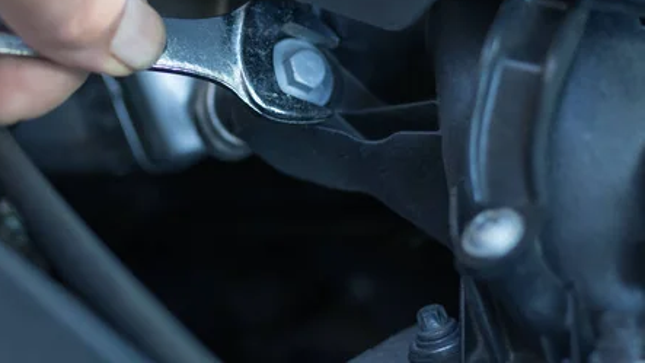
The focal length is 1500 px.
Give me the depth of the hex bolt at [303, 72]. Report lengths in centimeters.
It's about 30.3 centimeters away.
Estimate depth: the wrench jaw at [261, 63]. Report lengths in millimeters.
Estimated at 300 millimeters.
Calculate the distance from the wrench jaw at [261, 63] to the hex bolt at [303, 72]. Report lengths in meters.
Around 0.009 meters, point to point.
